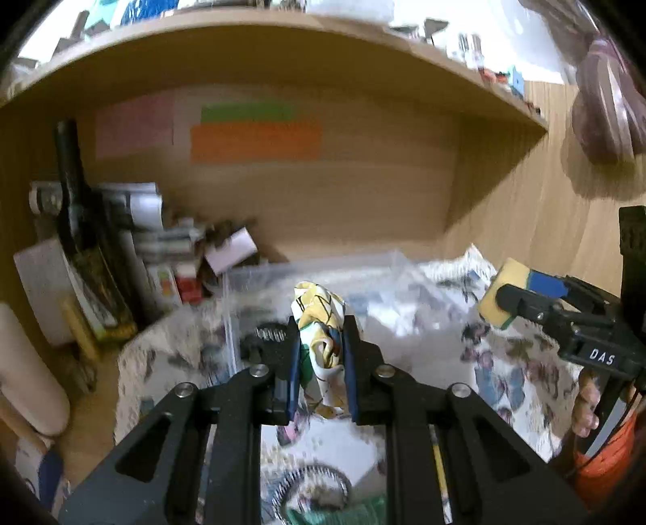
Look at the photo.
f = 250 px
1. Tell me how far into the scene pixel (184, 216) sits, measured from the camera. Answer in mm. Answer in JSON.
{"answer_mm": 336}
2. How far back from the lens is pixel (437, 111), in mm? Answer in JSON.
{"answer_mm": 389}
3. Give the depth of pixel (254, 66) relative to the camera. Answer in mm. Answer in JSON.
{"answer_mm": 210}
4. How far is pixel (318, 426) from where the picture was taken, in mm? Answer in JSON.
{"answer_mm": 200}
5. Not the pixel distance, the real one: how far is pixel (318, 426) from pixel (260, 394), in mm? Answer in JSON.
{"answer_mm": 173}
